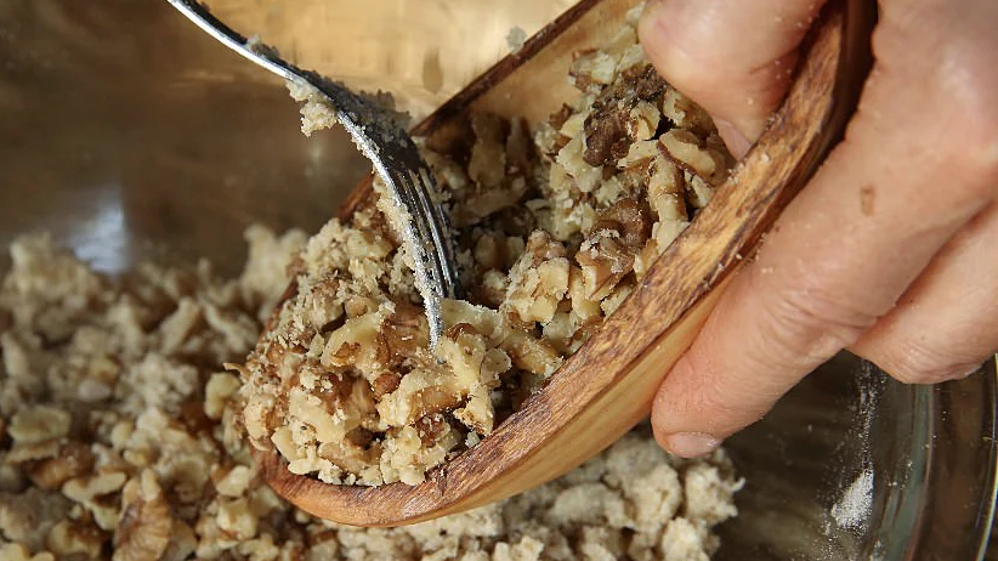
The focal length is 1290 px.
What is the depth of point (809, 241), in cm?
20.6
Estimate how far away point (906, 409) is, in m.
0.281
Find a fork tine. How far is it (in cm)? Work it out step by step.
Location: (429, 233)
Edges: (414, 173), (443, 296)
Size in pixels = √((443 - 414)² + (296 - 173)²) = 126 px
Physical size ≈ 2.5 cm
Distance from the camera = focal length × physical size / size in pixels = 1290 × 2.5 / 126 = 25.6 cm
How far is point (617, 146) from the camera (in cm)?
24.8
